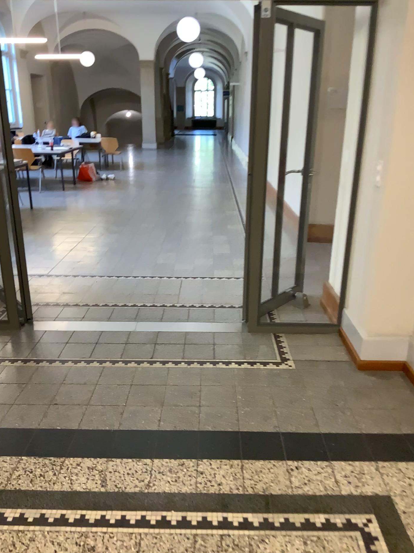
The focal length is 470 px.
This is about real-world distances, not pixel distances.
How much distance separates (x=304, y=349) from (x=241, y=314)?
0.58 m

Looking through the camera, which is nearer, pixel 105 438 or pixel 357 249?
pixel 105 438

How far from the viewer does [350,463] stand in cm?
215

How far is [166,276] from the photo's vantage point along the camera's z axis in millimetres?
4476

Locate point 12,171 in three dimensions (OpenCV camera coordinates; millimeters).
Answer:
(-1313, -709, 3178)

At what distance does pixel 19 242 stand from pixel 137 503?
6.80 ft

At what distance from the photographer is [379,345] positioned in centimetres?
289

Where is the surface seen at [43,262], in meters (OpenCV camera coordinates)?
(-1.62, -0.14, 4.69)

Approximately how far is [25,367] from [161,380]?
33.7 inches

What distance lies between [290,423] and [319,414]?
0.18 meters

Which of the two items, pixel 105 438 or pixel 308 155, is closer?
pixel 105 438

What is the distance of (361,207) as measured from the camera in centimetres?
297

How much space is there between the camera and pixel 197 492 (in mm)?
1980

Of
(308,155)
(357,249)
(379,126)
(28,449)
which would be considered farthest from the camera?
(308,155)

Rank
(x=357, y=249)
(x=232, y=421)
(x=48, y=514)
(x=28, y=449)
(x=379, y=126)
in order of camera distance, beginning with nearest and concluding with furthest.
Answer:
(x=48, y=514)
(x=28, y=449)
(x=232, y=421)
(x=379, y=126)
(x=357, y=249)

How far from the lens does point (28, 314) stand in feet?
11.3

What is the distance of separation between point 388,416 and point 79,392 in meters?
1.67

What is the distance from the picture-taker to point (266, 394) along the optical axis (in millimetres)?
2663

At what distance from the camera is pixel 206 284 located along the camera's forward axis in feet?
14.1

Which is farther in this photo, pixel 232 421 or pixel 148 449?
pixel 232 421

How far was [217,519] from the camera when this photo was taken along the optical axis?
6.09 ft

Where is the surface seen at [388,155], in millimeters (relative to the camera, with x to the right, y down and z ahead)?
(983, -653, 2554)

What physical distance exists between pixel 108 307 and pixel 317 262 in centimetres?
234
